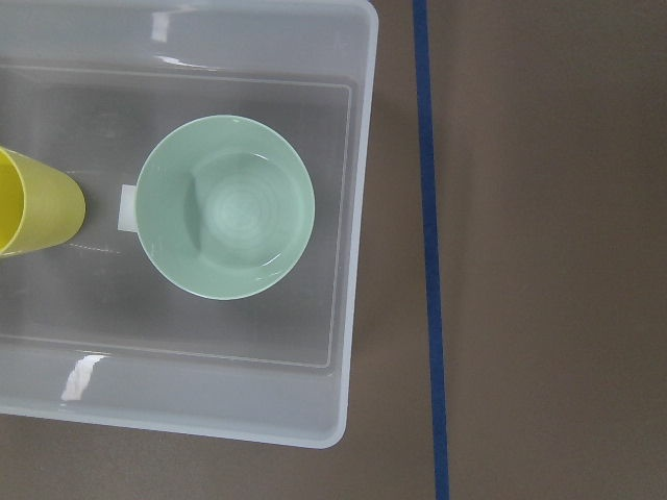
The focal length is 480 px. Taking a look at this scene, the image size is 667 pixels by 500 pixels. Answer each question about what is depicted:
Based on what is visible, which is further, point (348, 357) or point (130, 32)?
point (130, 32)

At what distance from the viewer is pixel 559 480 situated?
1.155 feet

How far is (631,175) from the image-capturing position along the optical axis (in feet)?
1.125

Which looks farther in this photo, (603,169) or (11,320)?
(11,320)

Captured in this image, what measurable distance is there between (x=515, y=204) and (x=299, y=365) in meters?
0.196

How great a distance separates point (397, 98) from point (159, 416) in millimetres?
264

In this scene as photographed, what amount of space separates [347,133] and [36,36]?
0.748ft

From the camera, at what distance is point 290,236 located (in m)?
0.357

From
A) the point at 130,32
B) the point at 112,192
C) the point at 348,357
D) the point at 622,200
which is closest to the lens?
the point at 348,357

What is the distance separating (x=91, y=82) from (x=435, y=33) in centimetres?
25.8

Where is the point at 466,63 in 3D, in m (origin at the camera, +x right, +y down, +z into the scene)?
(0.095, -0.136, 0.348)

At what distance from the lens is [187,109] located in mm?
362

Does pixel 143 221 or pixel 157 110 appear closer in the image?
pixel 143 221

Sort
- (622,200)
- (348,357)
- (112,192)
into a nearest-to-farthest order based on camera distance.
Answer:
(348,357) < (622,200) < (112,192)

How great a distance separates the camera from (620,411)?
0.348 m

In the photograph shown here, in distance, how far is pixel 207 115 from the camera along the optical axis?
1.187 ft

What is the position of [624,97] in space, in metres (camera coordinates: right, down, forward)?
(0.206, -0.110, 0.342)

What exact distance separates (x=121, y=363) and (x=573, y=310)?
0.334m

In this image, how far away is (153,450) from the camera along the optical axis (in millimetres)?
370

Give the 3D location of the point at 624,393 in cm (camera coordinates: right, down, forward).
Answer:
(20.9, 10.1, 34.7)

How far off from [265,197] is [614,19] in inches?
10.97

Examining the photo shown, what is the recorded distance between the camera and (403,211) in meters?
0.354

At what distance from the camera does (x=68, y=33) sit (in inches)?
12.79
